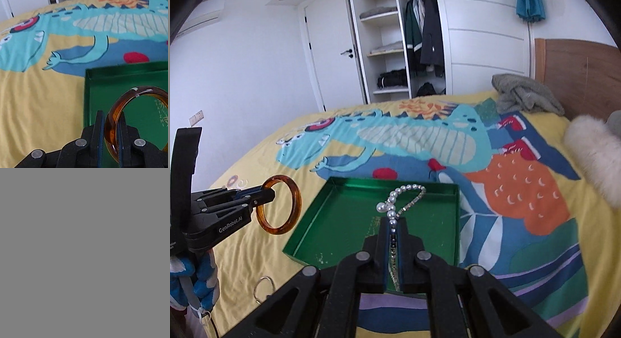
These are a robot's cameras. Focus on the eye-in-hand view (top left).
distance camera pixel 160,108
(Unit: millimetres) About 243 millimetres.
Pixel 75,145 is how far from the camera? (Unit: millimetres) About 77 millimetres.
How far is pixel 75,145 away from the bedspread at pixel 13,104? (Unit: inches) About 12.0 inches.
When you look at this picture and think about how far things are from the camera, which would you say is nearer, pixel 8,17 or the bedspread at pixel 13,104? The bedspread at pixel 13,104.
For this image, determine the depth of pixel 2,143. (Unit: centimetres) About 26.5 centimetres.
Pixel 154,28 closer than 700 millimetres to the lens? Yes.
